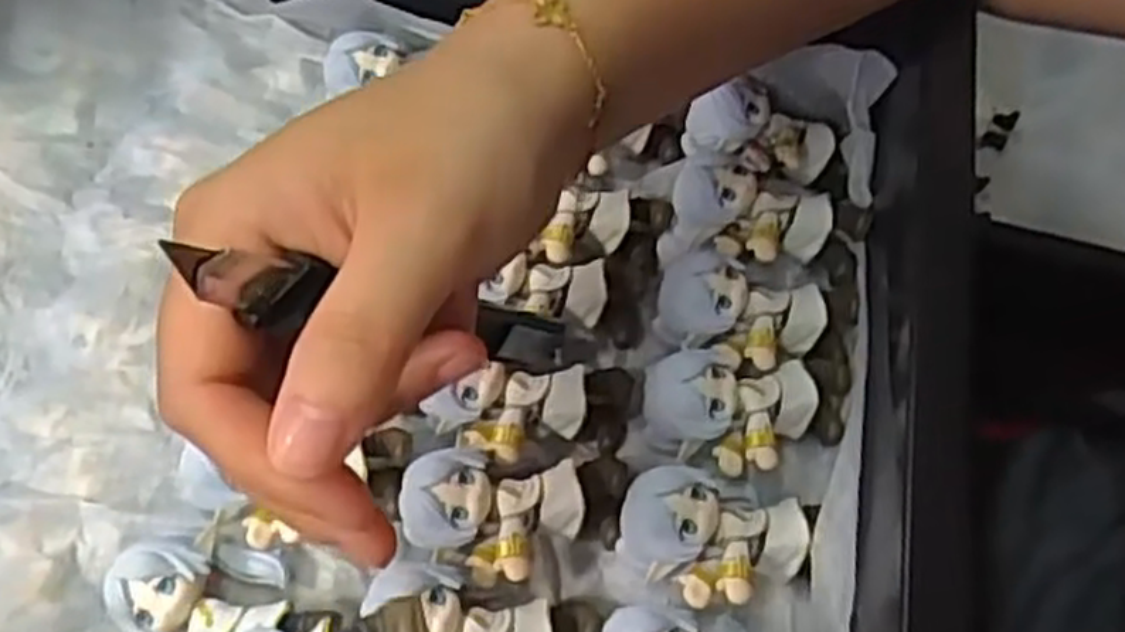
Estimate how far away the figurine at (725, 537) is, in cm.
30.5
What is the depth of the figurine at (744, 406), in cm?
32.4
